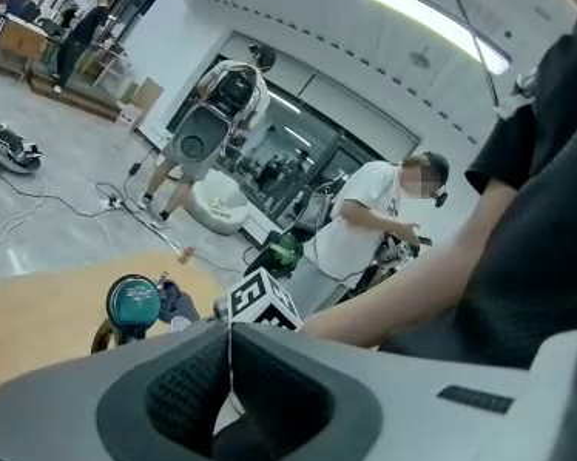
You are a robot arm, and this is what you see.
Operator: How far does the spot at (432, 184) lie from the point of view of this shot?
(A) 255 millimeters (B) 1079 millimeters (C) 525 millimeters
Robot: (B)
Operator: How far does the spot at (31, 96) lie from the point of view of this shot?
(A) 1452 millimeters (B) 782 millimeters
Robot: (A)
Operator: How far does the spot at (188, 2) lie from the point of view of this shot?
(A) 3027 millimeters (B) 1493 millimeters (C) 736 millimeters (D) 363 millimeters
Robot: (A)
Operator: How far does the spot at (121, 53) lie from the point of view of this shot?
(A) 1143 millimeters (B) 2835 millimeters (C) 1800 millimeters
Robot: (B)
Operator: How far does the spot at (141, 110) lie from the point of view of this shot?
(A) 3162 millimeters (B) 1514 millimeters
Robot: (A)
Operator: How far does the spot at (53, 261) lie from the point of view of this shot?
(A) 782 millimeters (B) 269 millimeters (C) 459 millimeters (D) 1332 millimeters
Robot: (A)
